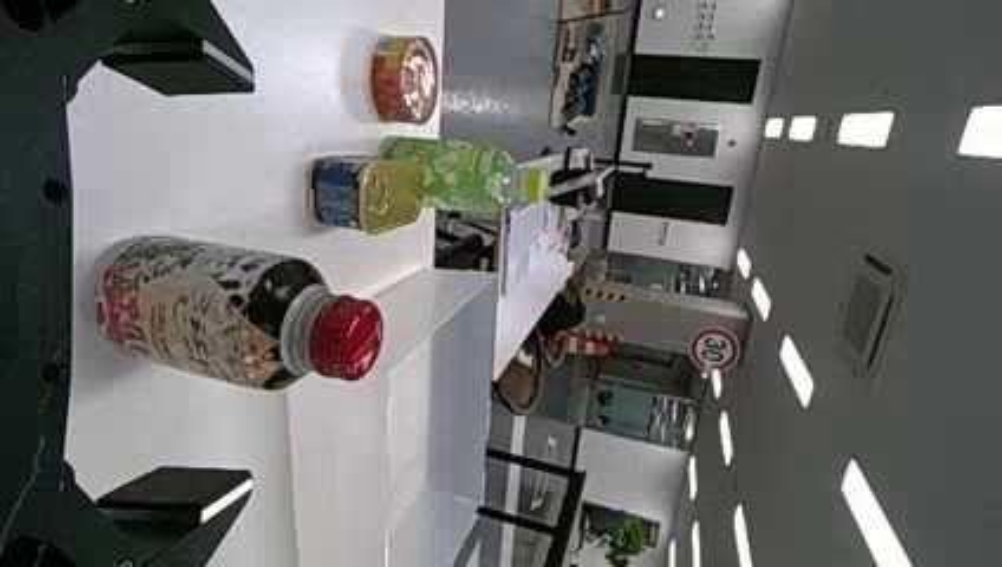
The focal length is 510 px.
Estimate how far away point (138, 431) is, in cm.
27.7
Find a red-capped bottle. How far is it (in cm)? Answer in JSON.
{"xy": [218, 310], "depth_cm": 21.8}
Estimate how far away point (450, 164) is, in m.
0.449
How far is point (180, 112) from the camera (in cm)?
27.2
